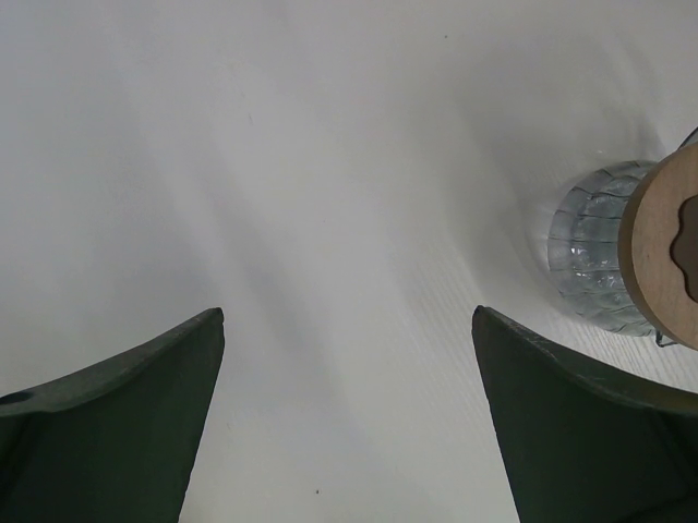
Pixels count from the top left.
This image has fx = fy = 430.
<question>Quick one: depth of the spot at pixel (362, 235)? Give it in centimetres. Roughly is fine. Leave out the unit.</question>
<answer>30</answer>
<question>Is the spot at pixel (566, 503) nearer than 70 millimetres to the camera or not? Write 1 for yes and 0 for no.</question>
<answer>0</answer>
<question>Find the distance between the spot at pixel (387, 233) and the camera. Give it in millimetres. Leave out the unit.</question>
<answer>298</answer>
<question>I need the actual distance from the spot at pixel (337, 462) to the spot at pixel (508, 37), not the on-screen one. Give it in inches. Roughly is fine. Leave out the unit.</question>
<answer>13</answer>
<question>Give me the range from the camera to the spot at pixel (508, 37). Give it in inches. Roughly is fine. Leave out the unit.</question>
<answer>11</answer>
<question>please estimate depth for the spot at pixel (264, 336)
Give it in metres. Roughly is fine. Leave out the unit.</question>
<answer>0.31</answer>
